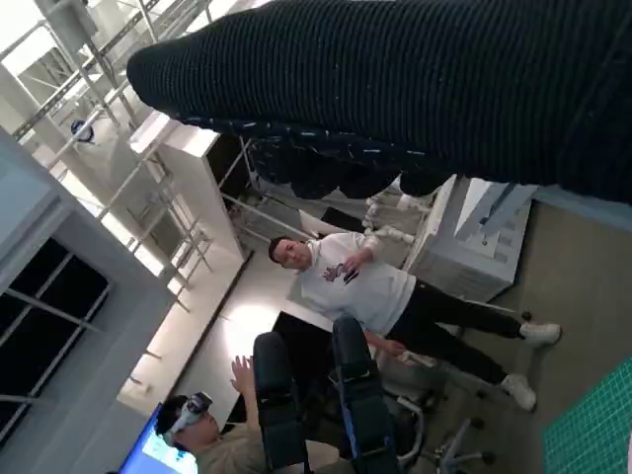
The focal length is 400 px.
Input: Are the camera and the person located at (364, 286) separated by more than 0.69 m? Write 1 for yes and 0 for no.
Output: 1
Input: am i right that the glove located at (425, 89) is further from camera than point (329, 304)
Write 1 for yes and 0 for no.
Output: 0
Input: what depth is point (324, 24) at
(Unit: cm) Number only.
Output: 7.2
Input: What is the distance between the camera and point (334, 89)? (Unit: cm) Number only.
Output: 7.2
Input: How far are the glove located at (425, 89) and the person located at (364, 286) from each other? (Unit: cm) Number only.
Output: 149.9
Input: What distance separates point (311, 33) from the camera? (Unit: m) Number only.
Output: 0.073
